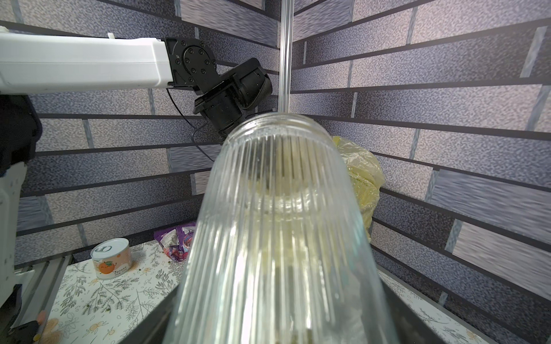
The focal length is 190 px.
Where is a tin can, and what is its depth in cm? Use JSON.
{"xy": [112, 257], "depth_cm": 47.1}
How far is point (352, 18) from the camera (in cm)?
56.4
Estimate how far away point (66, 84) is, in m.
0.229
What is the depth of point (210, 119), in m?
0.335
